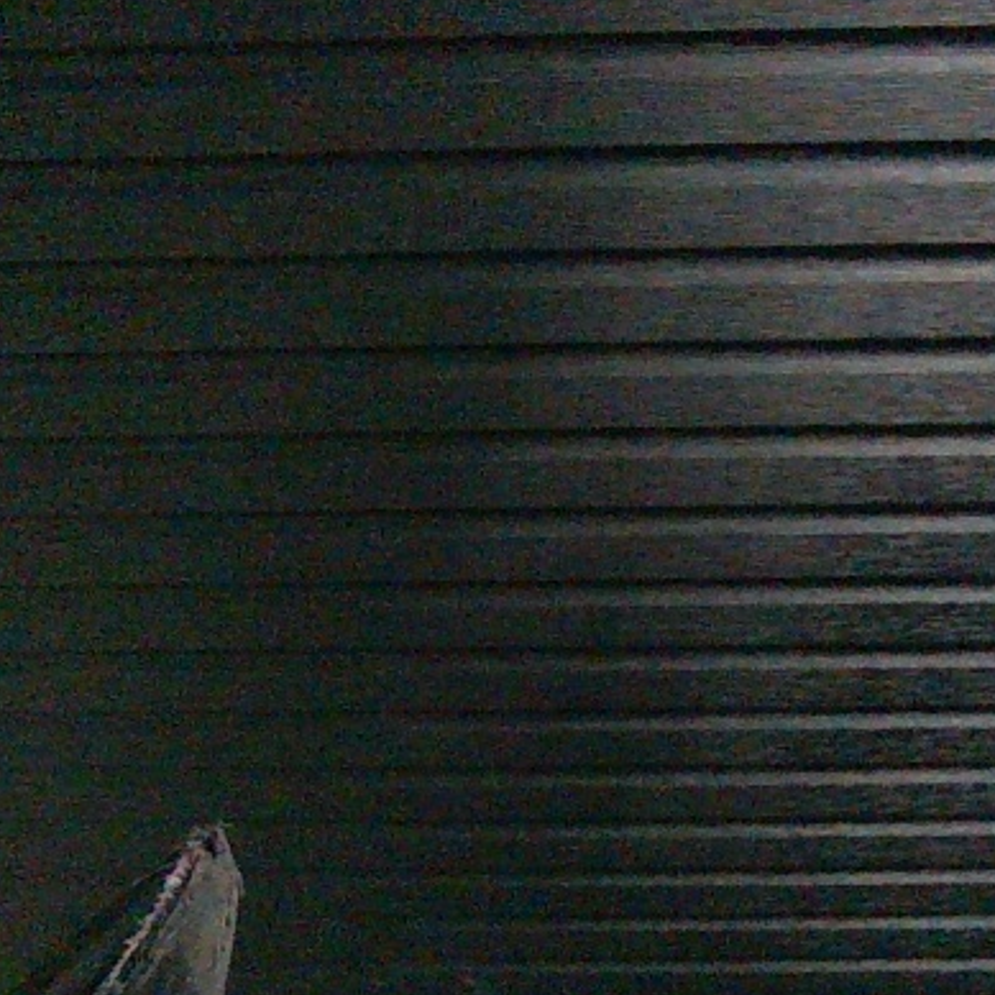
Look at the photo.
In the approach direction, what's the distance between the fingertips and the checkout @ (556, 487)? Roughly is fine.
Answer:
Approx. 18 cm.
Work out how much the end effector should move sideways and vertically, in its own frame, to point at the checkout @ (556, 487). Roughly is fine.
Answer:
1 cm to the left / 4 cm down.
